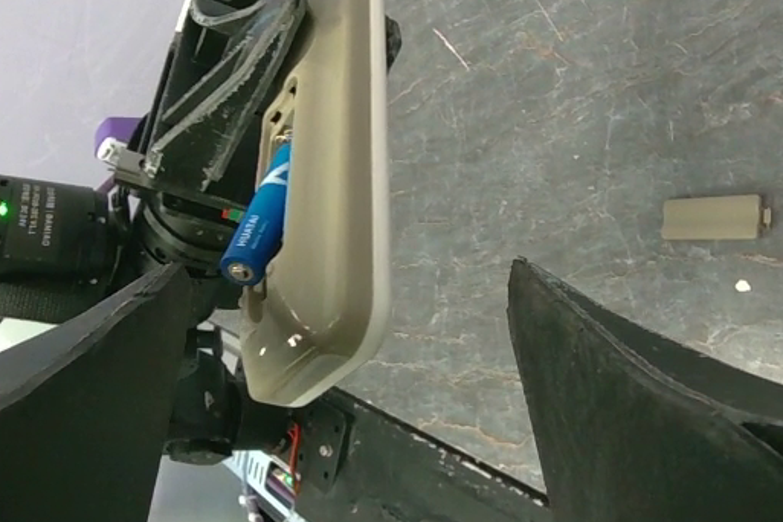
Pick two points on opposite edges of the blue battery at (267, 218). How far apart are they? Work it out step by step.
Real span ≈ 2.9 cm
Opposite edges: (235, 283), (288, 178)
Span in the image = √((288 − 235)² + (283 − 178)²) = 118 px
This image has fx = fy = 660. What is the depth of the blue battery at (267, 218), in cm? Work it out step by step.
Distance from the camera = focal length × real span / span in the image = 660 × 2.9 / 118 = 16.2 cm
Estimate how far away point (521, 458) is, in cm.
43.2
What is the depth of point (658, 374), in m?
0.08
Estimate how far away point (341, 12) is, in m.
0.18
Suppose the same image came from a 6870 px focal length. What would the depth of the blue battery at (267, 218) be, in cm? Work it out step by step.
Distance from the camera = focal length × real span / span in the image = 6870 × 2.9 / 118 = 168.8 cm
